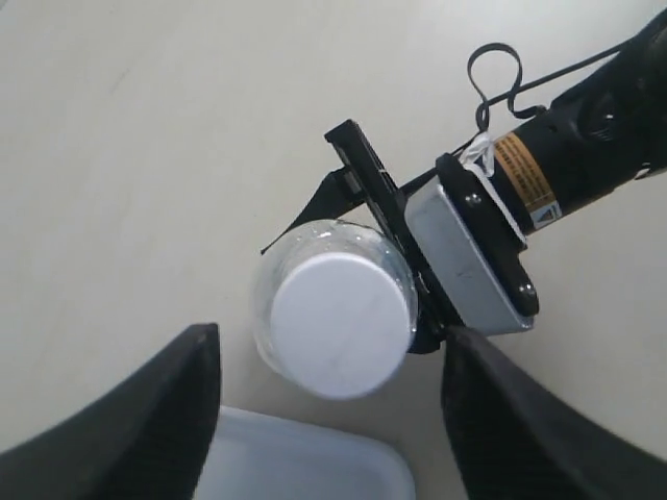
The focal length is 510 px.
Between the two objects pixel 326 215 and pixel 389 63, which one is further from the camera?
pixel 389 63

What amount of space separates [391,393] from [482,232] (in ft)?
0.593

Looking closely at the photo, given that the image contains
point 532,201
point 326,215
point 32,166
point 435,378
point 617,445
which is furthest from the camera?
point 32,166

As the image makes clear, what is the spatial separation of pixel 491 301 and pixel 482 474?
130 mm

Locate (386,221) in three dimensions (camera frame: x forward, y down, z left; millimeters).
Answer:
(307, -3, -33)

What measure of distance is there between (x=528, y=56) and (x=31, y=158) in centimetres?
42.6

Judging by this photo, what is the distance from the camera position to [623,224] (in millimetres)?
393

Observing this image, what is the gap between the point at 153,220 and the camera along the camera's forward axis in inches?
15.96

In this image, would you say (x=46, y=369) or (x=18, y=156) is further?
(x=18, y=156)

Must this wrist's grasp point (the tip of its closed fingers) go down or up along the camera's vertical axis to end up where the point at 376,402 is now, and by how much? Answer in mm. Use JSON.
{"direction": "down", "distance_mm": 90}

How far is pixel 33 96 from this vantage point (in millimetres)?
444

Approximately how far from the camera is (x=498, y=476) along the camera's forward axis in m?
0.088

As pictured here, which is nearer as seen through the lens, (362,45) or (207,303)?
(207,303)

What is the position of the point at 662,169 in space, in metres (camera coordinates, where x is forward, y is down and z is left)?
(0.258, -0.029, -0.164)

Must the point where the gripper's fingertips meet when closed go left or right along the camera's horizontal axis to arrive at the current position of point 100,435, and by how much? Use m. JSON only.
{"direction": "left", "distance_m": 0.034}

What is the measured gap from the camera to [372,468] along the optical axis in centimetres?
34.3

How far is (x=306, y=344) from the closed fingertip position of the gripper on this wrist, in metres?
0.030

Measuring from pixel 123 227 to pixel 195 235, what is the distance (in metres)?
0.057

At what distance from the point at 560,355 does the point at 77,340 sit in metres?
0.345

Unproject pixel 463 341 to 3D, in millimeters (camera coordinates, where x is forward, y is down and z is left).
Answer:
(107, 24, -27)

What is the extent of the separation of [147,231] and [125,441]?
0.352 meters

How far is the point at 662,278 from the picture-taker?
14.88 inches

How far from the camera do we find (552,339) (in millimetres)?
368

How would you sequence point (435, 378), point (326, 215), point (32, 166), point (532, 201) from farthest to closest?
1. point (32, 166)
2. point (435, 378)
3. point (326, 215)
4. point (532, 201)

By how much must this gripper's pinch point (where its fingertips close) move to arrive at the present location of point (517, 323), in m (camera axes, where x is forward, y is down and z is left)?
(0.097, 0.009, -0.077)

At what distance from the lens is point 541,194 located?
0.902ft

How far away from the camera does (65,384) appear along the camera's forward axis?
1.195ft
